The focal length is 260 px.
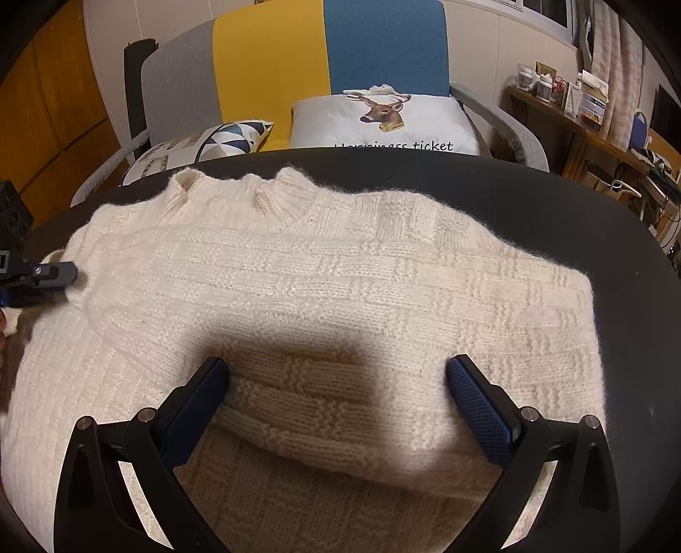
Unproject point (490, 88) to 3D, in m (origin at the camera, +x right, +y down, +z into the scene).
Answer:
(0.659, -0.829, 0.728)

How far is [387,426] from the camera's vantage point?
0.287ft

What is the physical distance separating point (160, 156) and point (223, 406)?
0.795 m

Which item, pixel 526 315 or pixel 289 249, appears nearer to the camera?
pixel 526 315

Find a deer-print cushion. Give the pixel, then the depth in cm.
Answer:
[383,119], 51.8 cm

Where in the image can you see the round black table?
[596,221]

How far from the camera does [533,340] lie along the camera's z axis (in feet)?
0.323

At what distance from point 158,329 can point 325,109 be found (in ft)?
2.136

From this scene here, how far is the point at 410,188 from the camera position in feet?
0.677

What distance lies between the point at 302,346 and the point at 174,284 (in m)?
0.092

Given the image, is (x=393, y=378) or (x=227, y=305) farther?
(x=227, y=305)

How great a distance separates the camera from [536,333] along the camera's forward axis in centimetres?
10.0

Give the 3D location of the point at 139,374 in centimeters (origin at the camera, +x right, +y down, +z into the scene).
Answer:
(-10.3, 4.7, 10.3)

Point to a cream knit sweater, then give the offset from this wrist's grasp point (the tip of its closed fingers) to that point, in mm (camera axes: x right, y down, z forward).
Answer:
[341,272], offset (2, -42, 6)

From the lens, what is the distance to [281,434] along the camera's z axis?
0.088 meters

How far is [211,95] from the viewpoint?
0.635 m

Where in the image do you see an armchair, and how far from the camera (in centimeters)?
(324, 60), 56.3 centimeters

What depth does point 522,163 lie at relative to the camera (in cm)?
34.7

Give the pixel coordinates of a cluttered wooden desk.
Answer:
(566, 111)

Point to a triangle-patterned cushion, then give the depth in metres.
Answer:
[204, 145], 0.557 metres

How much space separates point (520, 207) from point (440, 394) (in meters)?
0.192

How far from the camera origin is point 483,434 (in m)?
0.067

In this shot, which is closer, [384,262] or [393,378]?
[393,378]
